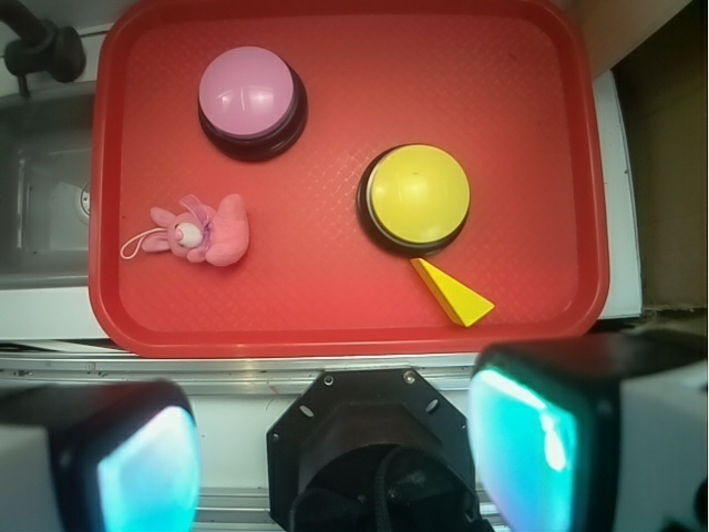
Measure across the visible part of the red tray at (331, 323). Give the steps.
Actual size ≈ 40.7 cm
Edges: (92, 178), (600, 178)
Size in the image = 600 - 92 = 508 px
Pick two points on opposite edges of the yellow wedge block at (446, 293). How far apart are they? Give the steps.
Actual size ≈ 2.3 cm
Edges: (440, 304), (456, 279)
Size in the image = √((456 - 440)² + (304 - 279)²) = 30 px
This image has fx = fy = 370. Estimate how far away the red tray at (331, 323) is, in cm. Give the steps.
Distance = focal length · actual size / size in the image = 370 · 40.7 / 508 = 29.6 cm
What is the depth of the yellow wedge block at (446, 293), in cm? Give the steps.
Distance = focal length · actual size / size in the image = 370 · 2.3 / 30 = 28.4 cm
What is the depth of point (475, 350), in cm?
27.6
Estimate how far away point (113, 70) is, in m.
0.287
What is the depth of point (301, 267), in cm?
28.9
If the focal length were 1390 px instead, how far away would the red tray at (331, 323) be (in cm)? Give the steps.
Distance = focal length · actual size / size in the image = 1390 · 40.7 / 508 = 111.4 cm
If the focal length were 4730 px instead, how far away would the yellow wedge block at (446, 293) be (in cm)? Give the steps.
Distance = focal length · actual size / size in the image = 4730 · 2.3 / 30 = 362.6 cm
